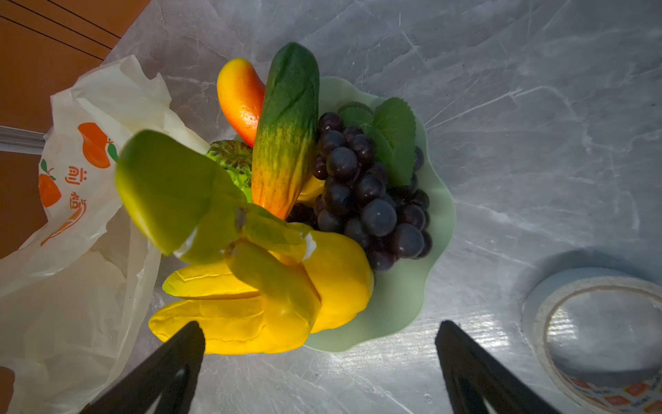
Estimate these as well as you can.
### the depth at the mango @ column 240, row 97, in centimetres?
about 19.0 centimetres

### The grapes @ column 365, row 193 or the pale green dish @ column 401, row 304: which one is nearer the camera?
the grapes

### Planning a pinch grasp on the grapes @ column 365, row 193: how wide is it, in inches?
about 0.6 inches

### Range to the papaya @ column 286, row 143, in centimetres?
about 16.3 centimetres

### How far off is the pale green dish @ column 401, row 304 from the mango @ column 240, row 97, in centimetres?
about 20.1 centimetres

